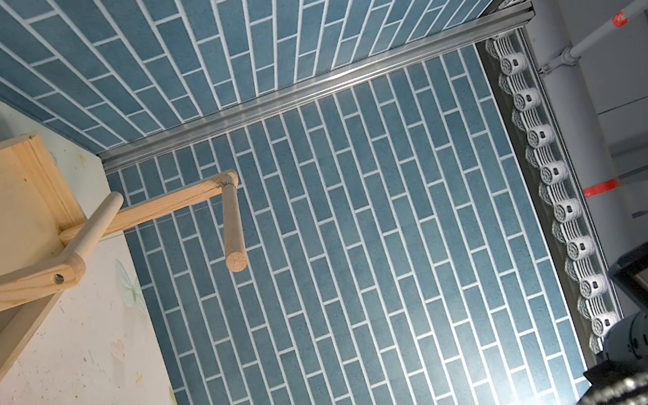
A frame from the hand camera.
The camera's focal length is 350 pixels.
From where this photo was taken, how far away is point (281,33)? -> 58.1 centimetres
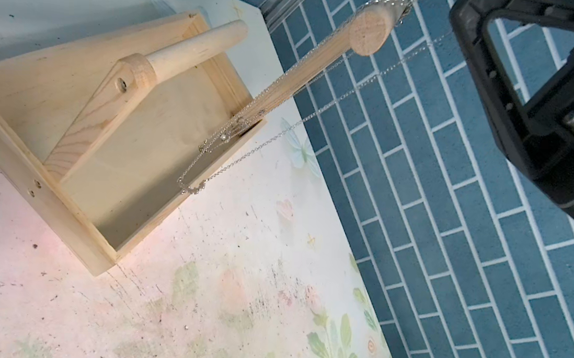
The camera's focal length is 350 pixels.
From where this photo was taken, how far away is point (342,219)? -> 70.6 centimetres
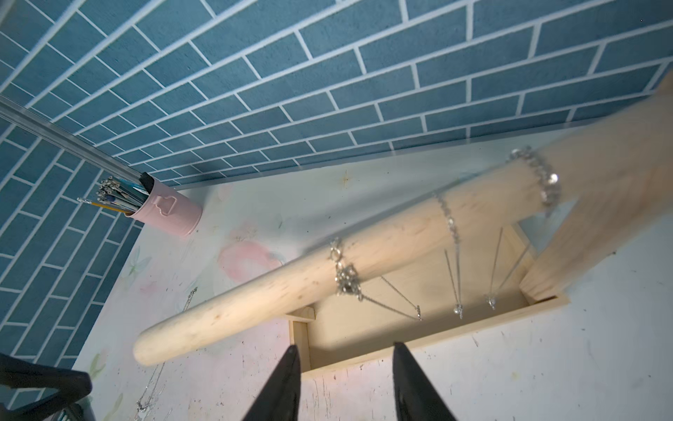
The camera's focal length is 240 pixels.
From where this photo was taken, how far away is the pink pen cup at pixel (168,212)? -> 52.5 centimetres
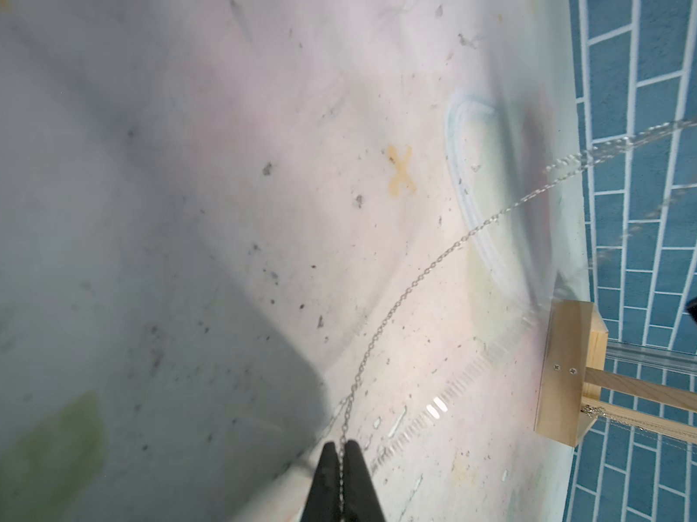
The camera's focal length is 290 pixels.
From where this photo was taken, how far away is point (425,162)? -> 13.7 centimetres
